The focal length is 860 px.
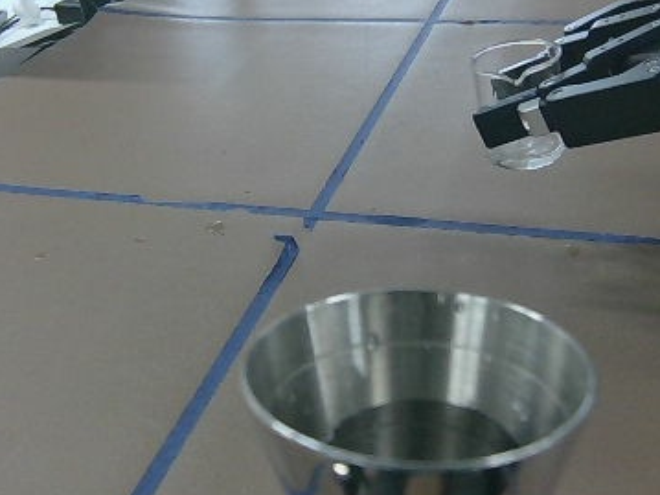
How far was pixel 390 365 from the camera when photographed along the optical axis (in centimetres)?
20.9

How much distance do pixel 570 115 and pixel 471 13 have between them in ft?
1.73

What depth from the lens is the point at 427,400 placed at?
8.15 inches

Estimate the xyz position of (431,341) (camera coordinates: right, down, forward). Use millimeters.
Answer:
(25, 23, 210)

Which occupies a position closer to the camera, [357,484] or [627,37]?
[357,484]

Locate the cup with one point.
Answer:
(524, 149)

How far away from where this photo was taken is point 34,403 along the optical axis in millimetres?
439

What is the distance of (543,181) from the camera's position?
1.910 ft

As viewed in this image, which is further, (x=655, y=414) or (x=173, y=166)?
(x=173, y=166)

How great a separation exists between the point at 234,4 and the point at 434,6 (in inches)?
9.45

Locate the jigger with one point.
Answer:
(418, 449)

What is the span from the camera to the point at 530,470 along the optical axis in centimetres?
16.5

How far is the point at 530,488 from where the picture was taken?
0.552 ft

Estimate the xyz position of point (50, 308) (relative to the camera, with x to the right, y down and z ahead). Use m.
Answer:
(-0.164, 0.035, 0.508)

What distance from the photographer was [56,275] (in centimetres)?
53.8

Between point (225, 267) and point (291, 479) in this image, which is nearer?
point (291, 479)

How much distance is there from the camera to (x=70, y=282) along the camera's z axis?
53.0 centimetres

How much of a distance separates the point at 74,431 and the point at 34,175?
0.977 ft

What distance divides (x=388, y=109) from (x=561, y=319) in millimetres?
304
